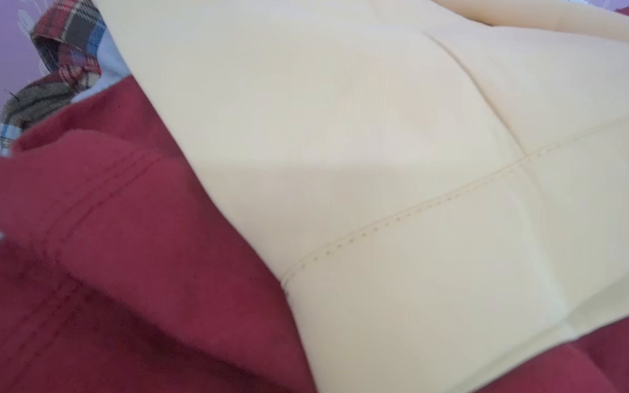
camera range to pixel (x=625, y=278) (cm): 9
camera distance pixel (x=20, y=113) minus pixel (x=596, y=234) (cm): 13
point-to-point distance pixel (x=625, y=278)–pixel (x=447, y=248) (cm): 5
est. distance pixel (x=48, y=103) to pixel (x=596, y=234) (cm): 28
true distance pixel (x=9, y=13) to pixel (x=601, y=84) (cm): 43
depth to pixel (x=447, y=248) (cm): 9
viewer distance to pixel (x=9, y=13) (cm): 32
